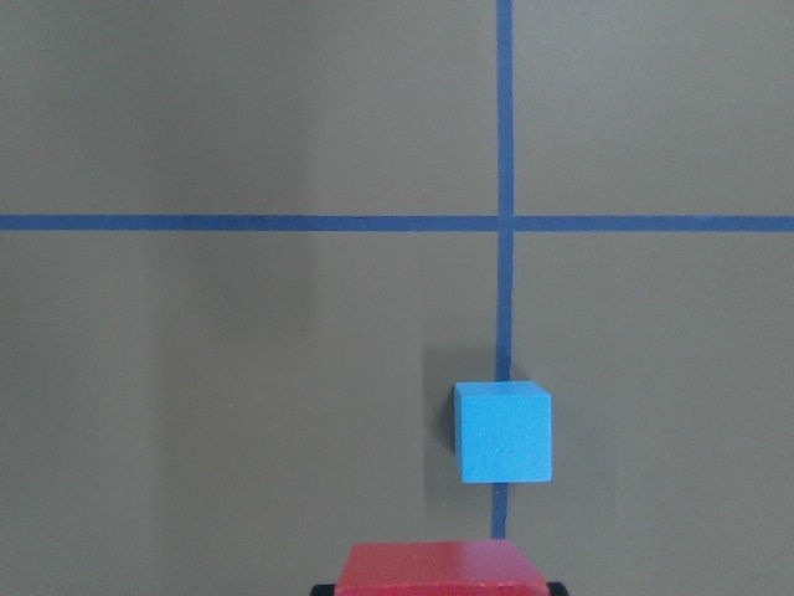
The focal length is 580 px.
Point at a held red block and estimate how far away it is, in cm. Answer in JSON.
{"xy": [443, 570], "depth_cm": 15.2}
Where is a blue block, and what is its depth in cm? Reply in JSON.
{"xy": [503, 430], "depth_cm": 32.6}
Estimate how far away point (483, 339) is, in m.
0.371
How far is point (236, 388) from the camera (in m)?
0.374
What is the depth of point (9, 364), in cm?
37.6
